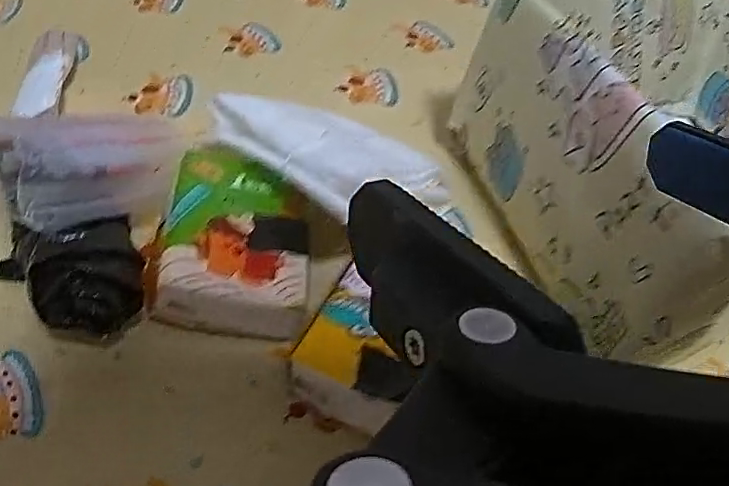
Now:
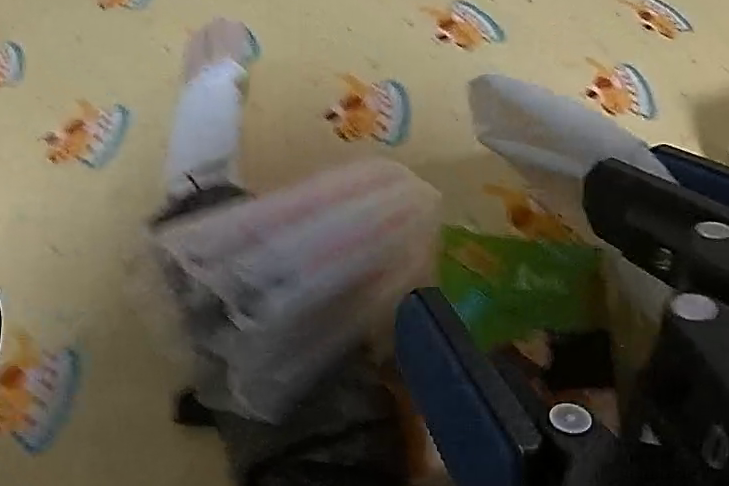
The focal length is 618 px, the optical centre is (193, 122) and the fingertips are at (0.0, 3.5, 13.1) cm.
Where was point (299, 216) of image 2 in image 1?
[74, 125]
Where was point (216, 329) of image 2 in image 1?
[15, 182]
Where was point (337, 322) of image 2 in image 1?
[100, 192]
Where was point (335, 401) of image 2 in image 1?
[96, 236]
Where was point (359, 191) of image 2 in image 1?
[124, 122]
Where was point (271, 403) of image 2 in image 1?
[48, 226]
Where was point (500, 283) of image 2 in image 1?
[221, 184]
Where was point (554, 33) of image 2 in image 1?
[324, 48]
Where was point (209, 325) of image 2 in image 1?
[13, 181]
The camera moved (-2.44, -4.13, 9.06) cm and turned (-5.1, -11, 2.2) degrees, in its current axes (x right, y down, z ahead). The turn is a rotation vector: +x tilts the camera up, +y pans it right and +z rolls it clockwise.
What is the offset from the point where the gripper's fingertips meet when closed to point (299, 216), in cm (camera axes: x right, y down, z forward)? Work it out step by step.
Same point in image 1: (74, 125)
Lens distortion: small
With the camera's turn undone = (74, 125) rotated by (5.1, 11, -2.2) degrees = (193, 72)
Disparity in y = 72 - 216 = -144 px
Pixels from centre = 72 - 122 = -50 px
Depth = (focal length × move down - pixels from centre × move ahead) / disparity = (618 × (-4.13) - (-50) × 9.06) / (-144) = (-2552.34 - (-453)) / (-144) = -2099.34 / (-144) = 14.6 cm
Right of the camera = (x - centre x) × depth / focal length = (299 - 193) × 14.6 / 618 = 2.5 cm
Down from the camera = (y - centre y) × depth / focal length = (216 - 122) × 14.6 / 618 = 2.2 cm
Offset = (right, down, depth) - fingertips = (2.5, 2.2, 14.6) - (0.0, 3.5, 13.1) = (2.5, -1.3, 1.5) cm
Between the fingers? no
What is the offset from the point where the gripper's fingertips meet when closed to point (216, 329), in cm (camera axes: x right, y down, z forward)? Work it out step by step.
Same point in image 1: (15, 182)
Lens distortion: small
With the camera's turn undone = (15, 182) rotated by (5.1, 11, -2.2) degrees = (140, 130)
Disparity in y = 130 - 329 = -199 px
Pixels from centre = 130 - 122 = 8 px
Depth = (focal length × move down - pixels from centre × move ahead) / disparity = (618 × (-4.13) - 8 × 9.06) / (-199) = (-2552.34 - 72.48) / (-199) = -2624.82 / (-199) = 13.2 cm
Right of the camera ≈ 0.5 cm
Down from the camera ≈ 4.6 cm
Offset = (right, down, depth) - fingertips = (0.5, 4.6, 13.2) - (0.0, 3.5, 13.1) = (0.5, 1.1, 0.1) cm
Between the fingers? maybe
